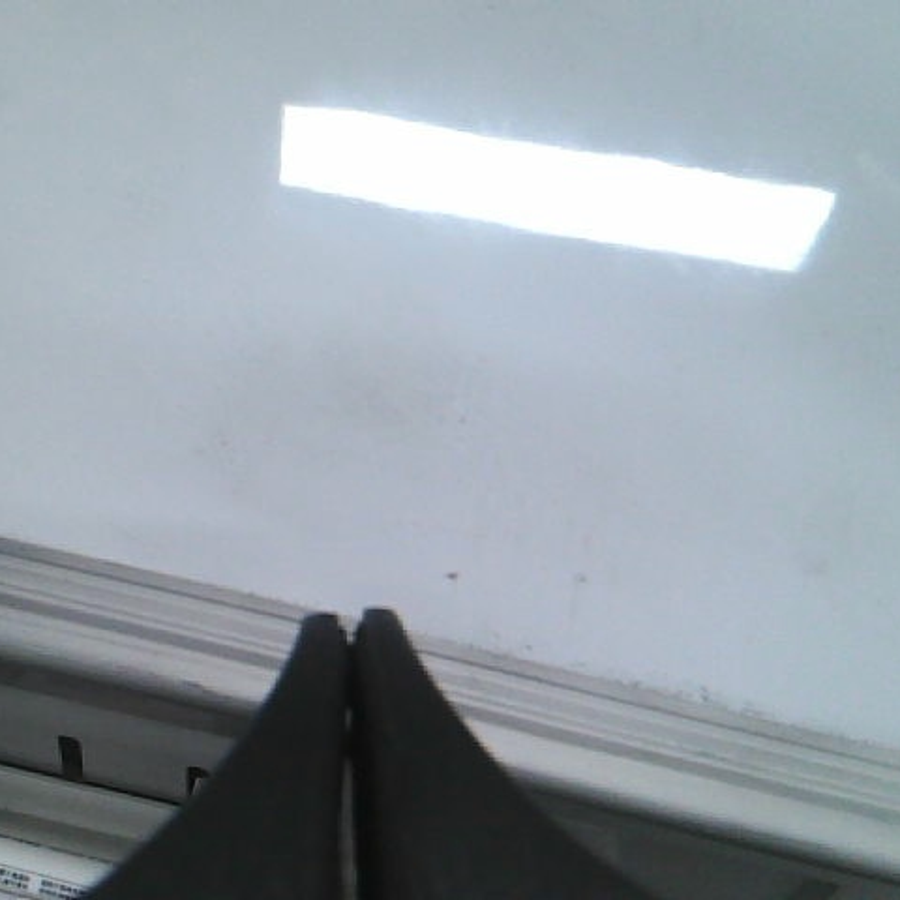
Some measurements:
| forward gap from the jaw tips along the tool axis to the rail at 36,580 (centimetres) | 5 |
